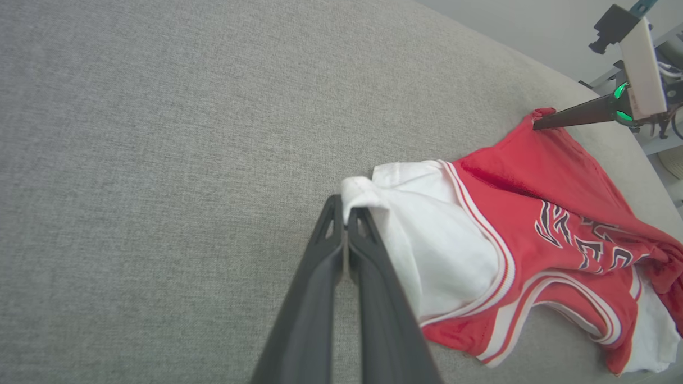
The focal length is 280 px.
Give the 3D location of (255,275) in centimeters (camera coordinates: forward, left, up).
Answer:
(15.2, 4.8, -4.7)

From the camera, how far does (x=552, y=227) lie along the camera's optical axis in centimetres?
23.9

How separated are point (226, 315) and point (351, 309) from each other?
0.070 m

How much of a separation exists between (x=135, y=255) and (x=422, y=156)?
203mm

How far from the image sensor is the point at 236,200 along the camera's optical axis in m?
0.159

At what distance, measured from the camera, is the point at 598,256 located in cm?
24.8

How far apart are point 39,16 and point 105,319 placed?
190 mm

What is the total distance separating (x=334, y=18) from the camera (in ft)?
0.837

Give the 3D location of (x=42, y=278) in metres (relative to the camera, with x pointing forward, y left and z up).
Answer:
(0.115, 0.136, -0.040)

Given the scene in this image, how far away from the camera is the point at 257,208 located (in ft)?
0.532

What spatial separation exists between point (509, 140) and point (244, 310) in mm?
283

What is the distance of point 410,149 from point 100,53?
0.729 feet

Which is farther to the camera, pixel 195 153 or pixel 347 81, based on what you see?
pixel 347 81

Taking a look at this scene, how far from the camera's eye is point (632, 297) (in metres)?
0.267

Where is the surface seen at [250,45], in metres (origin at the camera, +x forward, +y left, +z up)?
(0.202, 0.069, 0.112)

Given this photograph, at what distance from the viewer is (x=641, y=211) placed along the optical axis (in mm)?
370

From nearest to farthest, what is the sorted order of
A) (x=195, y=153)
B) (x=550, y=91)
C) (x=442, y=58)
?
(x=195, y=153) < (x=442, y=58) < (x=550, y=91)

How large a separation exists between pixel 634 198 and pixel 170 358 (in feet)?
1.840

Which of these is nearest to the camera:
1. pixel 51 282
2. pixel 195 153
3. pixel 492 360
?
pixel 51 282

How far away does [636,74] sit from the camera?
0.788ft

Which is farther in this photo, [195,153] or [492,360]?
[492,360]

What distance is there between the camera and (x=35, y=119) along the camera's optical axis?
0.433ft

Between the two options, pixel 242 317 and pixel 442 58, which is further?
pixel 442 58
